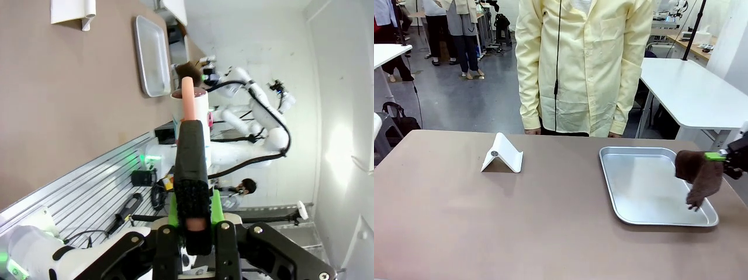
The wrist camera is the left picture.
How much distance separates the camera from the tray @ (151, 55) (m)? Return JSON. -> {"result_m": 0.899}
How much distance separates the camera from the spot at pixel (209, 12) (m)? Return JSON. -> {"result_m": 3.309}
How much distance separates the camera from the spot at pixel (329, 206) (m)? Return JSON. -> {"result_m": 3.092}
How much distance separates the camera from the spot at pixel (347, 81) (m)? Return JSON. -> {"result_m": 2.100}
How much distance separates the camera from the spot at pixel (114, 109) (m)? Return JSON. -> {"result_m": 0.623}
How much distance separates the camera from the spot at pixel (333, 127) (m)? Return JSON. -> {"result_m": 2.808}
